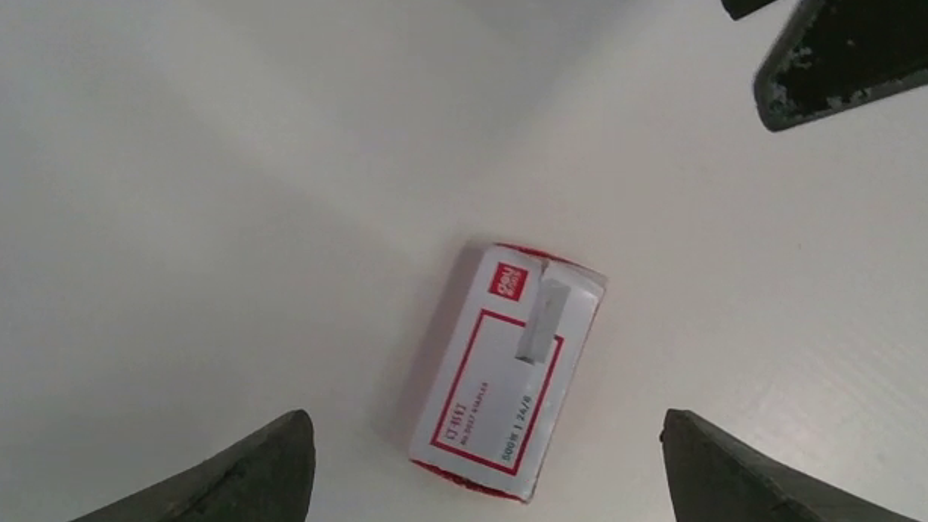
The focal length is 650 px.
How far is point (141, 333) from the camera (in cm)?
19.4
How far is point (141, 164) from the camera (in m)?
0.20
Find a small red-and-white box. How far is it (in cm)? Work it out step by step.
Location: (493, 400)
Endpoints: (465, 484), (547, 253)
Span in the image = √((547 − 465)² + (484 − 253)²) = 245 px
True span ≈ 7.3 cm
Depth = focal length × true span ÷ span in the image = 650 × 7.3 ÷ 245 = 19.4 cm
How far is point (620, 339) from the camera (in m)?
0.21
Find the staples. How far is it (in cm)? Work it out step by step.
Location: (538, 321)
Endpoints: (465, 484), (547, 253)
Span in the image = √((547 − 465)² + (484 − 253)²) = 245 px
True span ≈ 7.3 cm
Depth = focal length × true span ÷ span in the image = 650 × 7.3 ÷ 245 = 19.4 cm
